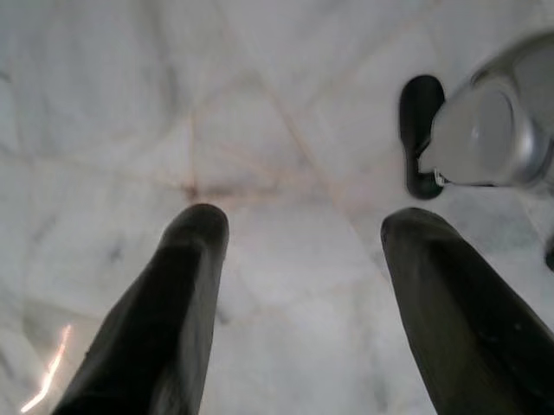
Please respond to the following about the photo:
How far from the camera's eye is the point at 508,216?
0.587 metres

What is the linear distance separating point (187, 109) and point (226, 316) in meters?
0.399

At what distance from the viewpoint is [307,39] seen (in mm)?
568

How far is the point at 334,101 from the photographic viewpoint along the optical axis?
0.583m

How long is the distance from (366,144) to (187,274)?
1.838ft

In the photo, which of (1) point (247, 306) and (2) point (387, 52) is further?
(1) point (247, 306)

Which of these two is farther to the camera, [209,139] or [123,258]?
[123,258]

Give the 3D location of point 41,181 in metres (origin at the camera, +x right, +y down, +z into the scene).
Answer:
(-0.497, -0.052, 0.746)

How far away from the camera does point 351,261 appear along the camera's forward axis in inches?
25.00

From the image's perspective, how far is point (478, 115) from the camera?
0.247m

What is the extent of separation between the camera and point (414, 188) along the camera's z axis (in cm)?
58.5

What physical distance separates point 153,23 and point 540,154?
0.601 meters

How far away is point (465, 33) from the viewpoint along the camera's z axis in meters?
0.535

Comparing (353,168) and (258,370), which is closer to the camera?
(353,168)

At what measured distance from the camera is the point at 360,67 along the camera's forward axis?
56.7cm

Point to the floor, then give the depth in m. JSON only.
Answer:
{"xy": [285, 130], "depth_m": 0.603}

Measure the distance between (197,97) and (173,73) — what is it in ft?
0.189

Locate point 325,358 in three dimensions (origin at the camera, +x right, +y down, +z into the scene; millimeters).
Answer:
(94, 297, 686)
